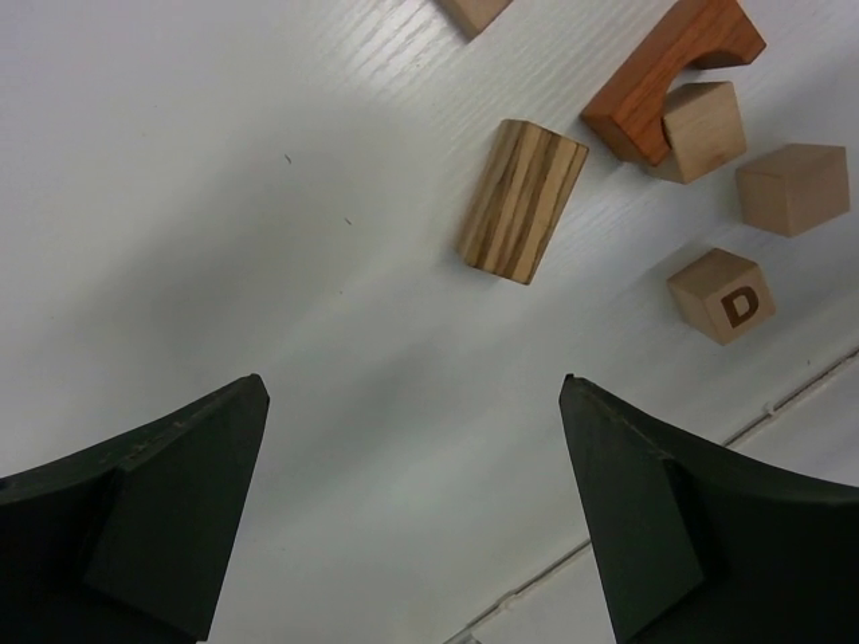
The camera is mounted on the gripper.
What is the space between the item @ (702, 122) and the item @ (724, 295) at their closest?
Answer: 0.05 m
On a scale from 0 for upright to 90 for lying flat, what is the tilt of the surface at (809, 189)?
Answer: 90°
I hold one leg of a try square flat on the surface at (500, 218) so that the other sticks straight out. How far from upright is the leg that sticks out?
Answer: 1°
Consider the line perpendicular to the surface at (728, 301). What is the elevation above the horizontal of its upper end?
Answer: 89°
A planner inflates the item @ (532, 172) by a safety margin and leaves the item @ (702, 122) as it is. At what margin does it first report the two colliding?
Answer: 0.03 m
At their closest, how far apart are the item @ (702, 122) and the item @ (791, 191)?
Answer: 0.02 m
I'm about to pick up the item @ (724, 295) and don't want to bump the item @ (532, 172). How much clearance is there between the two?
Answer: 0.08 m
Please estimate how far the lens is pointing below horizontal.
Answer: 67°
